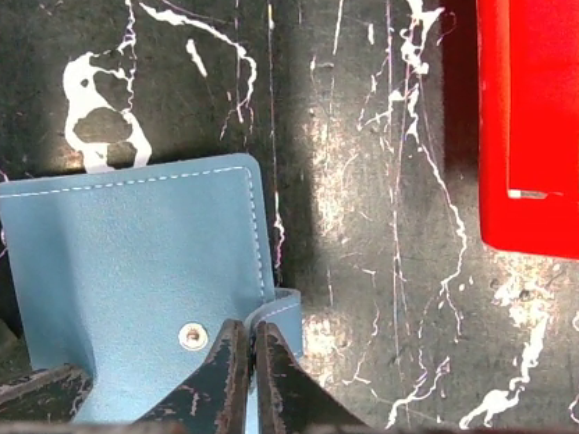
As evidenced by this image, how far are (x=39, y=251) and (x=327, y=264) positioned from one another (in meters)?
0.090

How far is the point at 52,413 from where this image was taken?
0.466 feet

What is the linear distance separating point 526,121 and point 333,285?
0.076m

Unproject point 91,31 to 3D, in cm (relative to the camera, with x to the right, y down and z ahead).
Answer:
(-5.8, -5.4, 16.2)

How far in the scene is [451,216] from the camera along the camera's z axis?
178 mm

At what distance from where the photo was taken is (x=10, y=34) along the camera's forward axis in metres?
0.160

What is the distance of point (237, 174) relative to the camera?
0.155 meters

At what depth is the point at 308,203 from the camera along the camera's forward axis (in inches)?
6.89

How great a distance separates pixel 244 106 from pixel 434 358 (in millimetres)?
106

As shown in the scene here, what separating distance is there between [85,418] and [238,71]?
11.9cm

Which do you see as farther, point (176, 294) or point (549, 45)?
point (176, 294)

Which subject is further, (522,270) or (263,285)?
(522,270)

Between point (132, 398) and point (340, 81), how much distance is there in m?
0.116

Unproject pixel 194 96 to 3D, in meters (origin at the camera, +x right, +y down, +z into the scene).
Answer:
(-0.029, -0.036, 0.167)

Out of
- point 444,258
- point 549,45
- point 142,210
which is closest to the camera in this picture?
point 549,45

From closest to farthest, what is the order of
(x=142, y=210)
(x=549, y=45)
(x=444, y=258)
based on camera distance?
(x=549, y=45) → (x=142, y=210) → (x=444, y=258)

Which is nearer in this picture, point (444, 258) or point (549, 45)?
point (549, 45)

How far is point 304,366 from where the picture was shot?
0.107 metres

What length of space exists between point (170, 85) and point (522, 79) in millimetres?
96

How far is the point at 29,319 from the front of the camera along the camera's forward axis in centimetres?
16.5

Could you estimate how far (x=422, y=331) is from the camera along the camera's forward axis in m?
0.185

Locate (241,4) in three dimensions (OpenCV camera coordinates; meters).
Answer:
(-0.014, -0.061, 0.163)

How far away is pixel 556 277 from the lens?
0.605 feet
